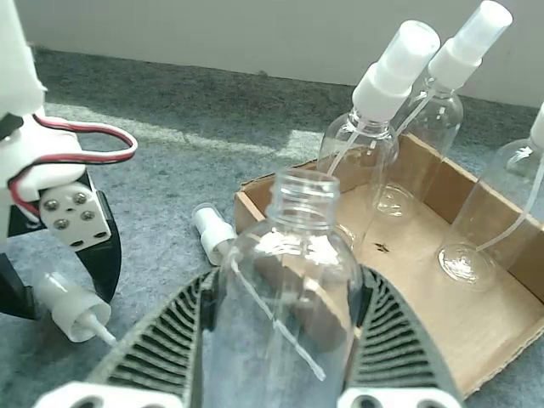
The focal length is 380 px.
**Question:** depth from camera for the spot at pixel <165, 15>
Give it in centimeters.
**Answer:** Roughly 39.5 cm

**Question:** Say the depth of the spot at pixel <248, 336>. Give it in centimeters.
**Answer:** Roughly 9.9 cm

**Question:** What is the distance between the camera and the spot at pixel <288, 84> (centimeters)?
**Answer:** Roughly 42.0 cm

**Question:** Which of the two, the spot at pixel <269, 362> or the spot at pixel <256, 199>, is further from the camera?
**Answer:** The spot at pixel <256, 199>

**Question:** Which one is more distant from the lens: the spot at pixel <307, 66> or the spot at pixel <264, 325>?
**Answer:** The spot at pixel <307, 66>

